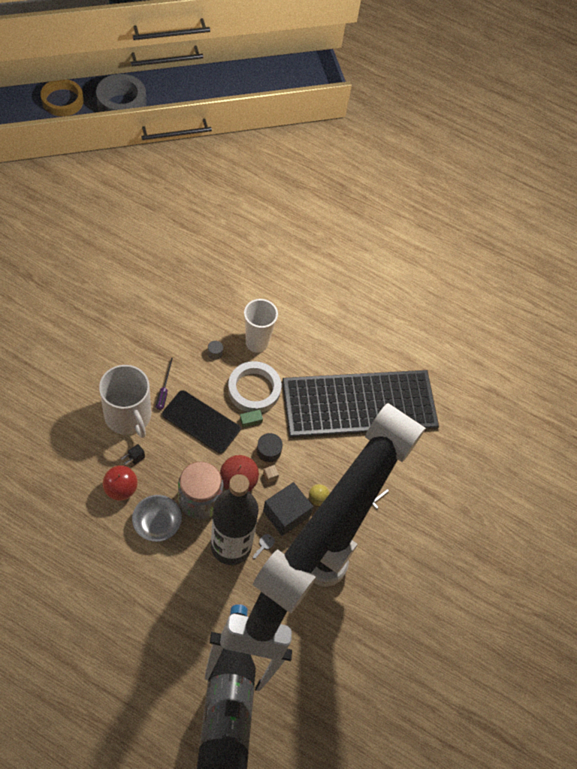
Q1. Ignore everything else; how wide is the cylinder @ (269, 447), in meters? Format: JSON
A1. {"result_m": 0.05}

